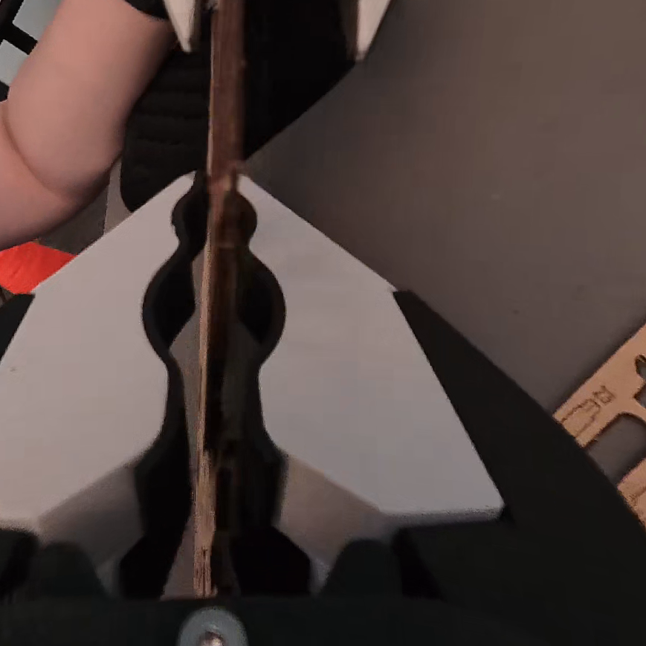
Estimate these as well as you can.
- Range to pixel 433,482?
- around 7.4 centimetres
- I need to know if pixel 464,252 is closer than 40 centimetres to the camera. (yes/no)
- yes
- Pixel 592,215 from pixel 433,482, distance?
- around 11.6 centimetres
